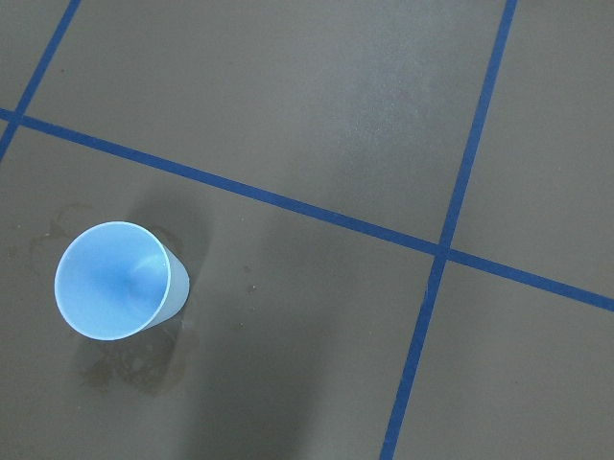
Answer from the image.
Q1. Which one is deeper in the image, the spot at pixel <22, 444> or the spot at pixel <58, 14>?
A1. the spot at pixel <58, 14>

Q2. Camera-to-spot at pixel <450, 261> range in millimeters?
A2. 369 mm

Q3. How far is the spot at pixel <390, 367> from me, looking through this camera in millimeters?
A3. 356 mm

